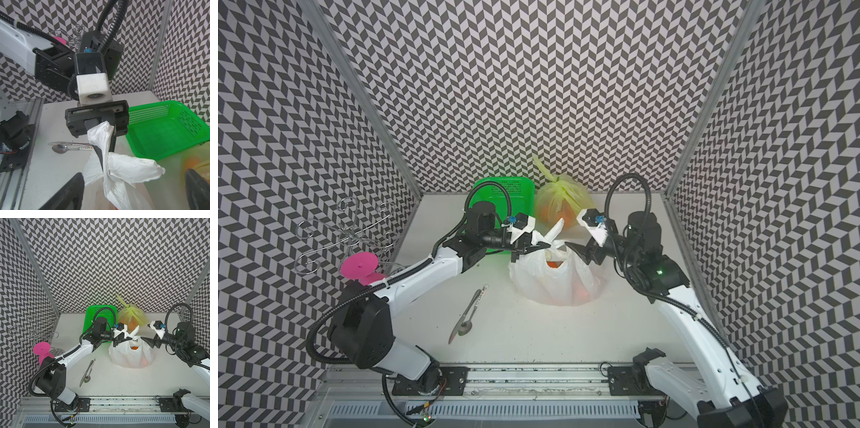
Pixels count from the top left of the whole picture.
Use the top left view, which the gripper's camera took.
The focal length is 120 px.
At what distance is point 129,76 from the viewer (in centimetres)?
81.5

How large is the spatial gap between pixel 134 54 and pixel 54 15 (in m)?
0.44

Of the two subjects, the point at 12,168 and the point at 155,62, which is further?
the point at 155,62

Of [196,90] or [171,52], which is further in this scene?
[171,52]

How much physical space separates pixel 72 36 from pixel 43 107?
0.38 m

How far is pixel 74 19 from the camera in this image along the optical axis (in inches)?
23.74

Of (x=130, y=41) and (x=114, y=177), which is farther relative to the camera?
(x=130, y=41)

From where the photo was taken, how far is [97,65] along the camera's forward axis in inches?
5.15

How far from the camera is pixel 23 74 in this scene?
69.8 cm

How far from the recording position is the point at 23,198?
0.39 m

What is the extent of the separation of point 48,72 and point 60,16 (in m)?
0.48

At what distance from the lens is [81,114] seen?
0.613ft

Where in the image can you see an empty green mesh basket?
(165,127)

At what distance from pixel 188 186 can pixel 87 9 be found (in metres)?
0.71

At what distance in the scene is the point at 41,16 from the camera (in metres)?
0.59

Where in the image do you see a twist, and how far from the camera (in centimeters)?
(107,164), 14.0 centimeters

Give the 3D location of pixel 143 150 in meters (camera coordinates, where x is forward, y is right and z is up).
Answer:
(0.485, 0.168, -0.186)

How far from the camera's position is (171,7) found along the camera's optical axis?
1.969 ft

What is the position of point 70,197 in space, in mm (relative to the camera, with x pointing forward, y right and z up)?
(78, -21, -55)
